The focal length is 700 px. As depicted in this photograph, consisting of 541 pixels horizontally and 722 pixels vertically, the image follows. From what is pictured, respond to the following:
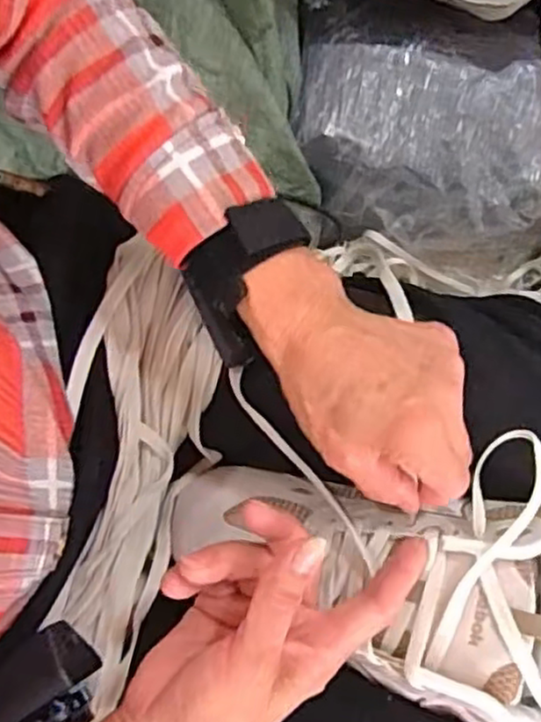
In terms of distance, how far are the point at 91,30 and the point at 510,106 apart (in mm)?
470

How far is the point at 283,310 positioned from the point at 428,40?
1.505 feet

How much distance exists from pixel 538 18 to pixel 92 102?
1.739 feet

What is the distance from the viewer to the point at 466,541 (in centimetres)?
33.2

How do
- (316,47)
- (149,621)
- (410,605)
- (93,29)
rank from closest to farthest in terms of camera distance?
(93,29), (410,605), (149,621), (316,47)

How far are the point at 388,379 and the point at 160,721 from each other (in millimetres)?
169

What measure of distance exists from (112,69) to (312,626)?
25.5 cm

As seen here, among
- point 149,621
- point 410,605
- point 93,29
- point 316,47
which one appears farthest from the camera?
point 316,47

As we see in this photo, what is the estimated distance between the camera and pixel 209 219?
30.7cm

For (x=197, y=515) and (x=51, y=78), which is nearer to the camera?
(x=51, y=78)

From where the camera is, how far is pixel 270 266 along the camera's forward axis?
313 mm

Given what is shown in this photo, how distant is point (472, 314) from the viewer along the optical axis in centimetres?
38.9

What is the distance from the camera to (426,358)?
31.0 cm

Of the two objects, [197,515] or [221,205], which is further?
[197,515]

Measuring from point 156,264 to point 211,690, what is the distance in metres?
0.231

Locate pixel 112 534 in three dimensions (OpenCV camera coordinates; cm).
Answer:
(-7.9, 8.9, 37.5)

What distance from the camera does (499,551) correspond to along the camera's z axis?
0.324 meters

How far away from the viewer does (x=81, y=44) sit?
0.984ft

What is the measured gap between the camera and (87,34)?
29.9cm

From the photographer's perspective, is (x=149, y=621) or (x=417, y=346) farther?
(x=149, y=621)

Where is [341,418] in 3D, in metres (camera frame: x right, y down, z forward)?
(0.032, 0.025, 0.306)

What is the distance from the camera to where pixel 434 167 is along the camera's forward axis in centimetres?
65.9

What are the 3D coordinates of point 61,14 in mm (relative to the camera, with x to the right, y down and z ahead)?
(-82, -139, 299)
